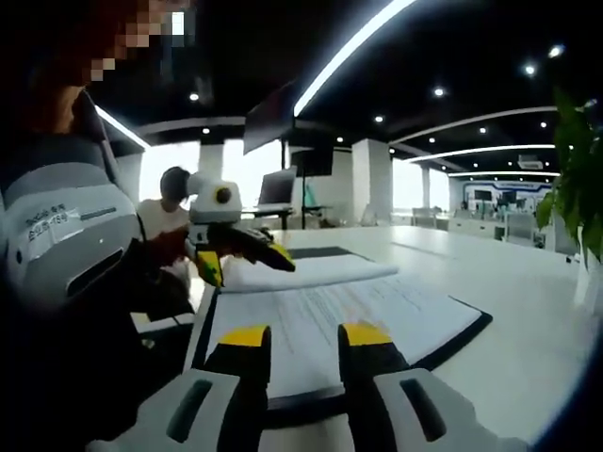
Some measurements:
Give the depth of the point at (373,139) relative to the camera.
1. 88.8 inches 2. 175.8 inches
2

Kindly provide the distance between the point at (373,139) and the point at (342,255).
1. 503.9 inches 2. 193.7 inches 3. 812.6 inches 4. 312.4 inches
2

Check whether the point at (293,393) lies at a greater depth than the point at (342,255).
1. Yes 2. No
2

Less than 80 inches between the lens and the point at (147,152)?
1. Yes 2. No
2

